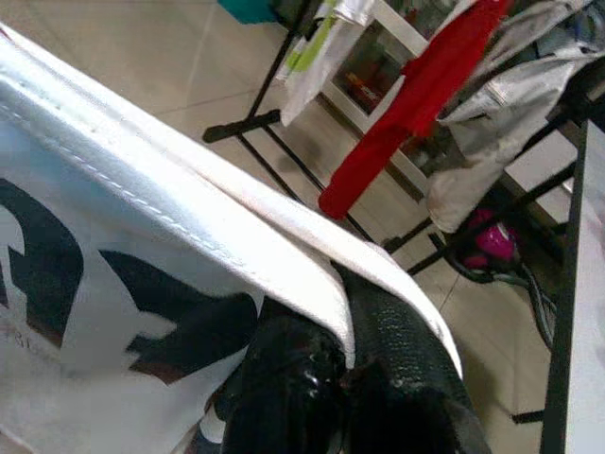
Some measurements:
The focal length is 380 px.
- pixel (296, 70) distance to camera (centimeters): 112.7
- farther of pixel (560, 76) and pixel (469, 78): pixel (469, 78)
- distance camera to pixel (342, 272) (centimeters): 7.3
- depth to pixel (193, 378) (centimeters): 11.6
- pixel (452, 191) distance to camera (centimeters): 90.0
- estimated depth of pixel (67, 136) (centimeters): 6.5
